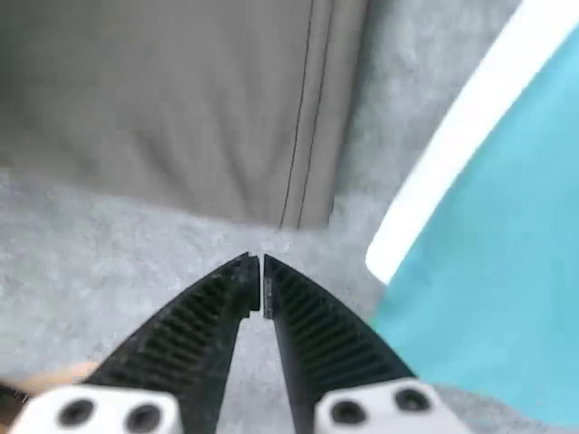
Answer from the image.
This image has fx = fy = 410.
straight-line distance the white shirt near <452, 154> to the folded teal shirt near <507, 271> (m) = 0.047
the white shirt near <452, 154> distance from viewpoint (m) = 0.155
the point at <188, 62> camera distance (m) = 0.162
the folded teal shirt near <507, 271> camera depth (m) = 0.150
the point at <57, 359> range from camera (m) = 0.254
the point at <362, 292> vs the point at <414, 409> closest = point at <414, 409>
